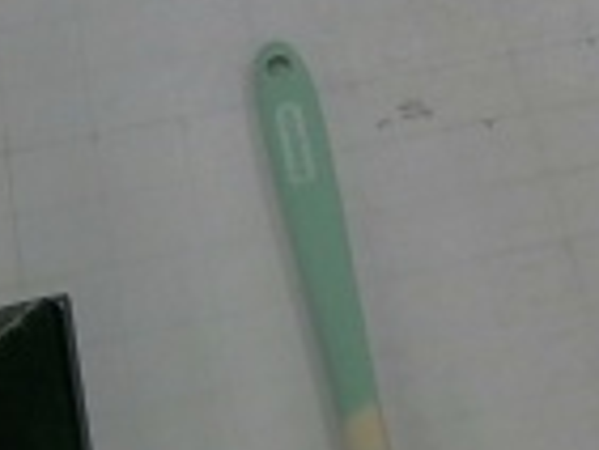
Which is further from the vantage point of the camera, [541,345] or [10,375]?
[541,345]

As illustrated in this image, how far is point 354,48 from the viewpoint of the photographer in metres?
0.269

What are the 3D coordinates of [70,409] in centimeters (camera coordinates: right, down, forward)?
(-2.3, 1.9, 9.5)

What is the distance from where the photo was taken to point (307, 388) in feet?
0.765

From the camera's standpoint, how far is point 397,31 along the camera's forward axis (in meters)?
0.271

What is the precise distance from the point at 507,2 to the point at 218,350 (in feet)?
0.431

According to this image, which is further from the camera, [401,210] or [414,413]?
[401,210]

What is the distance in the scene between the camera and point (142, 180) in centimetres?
26.0

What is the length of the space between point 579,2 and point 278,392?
0.144 metres

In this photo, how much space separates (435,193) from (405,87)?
0.034 metres

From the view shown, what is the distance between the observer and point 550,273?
23.8 cm

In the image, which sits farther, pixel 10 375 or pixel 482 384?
pixel 482 384

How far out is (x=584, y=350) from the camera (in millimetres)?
229

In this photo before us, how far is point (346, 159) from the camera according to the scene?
25.6 centimetres

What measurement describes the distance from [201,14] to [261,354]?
0.340ft

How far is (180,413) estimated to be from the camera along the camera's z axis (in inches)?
9.20

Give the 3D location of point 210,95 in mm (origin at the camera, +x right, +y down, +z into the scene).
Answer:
(-24, -36, 268)

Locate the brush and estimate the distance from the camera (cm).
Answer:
[354,358], 23.3 cm
